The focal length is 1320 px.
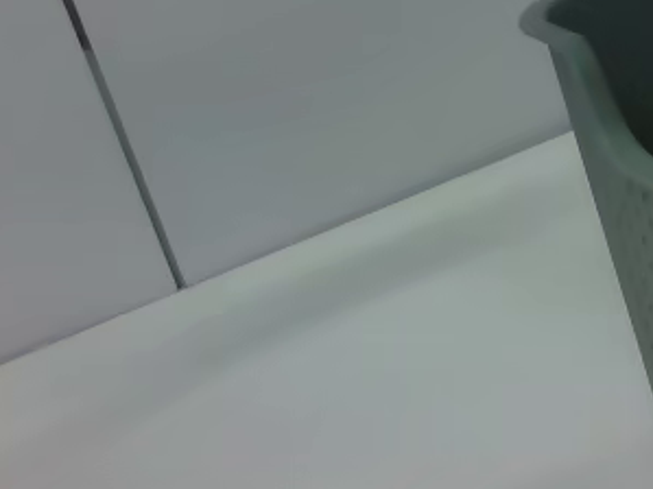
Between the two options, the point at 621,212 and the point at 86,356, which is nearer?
the point at 621,212

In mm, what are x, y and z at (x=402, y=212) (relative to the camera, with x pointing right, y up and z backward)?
(52, 21, -895)

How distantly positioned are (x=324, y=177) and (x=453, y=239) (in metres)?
0.120

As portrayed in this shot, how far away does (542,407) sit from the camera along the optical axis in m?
0.625

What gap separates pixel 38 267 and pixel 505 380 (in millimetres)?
364

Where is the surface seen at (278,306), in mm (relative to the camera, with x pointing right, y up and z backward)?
(-30, -38, -826)

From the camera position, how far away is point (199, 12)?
0.849 metres

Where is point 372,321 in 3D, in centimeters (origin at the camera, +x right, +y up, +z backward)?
(2.6, -4.5, -76.4)

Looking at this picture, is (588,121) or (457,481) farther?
(457,481)

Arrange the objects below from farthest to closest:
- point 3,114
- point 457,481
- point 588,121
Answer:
point 3,114 → point 457,481 → point 588,121

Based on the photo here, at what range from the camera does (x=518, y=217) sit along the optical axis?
0.828m

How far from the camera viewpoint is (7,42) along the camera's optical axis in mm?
831

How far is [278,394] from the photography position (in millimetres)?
723

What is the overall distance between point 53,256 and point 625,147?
53.9 cm

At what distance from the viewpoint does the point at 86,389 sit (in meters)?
0.811

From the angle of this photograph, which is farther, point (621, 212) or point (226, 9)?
point (226, 9)

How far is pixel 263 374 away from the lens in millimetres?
751

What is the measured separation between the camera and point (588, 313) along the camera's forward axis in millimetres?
688

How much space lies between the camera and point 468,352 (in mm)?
695

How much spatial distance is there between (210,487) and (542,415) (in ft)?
0.547

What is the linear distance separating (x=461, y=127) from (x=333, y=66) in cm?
10.4

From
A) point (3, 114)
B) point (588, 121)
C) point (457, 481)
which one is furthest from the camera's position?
point (3, 114)

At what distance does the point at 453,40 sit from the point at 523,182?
0.109 meters
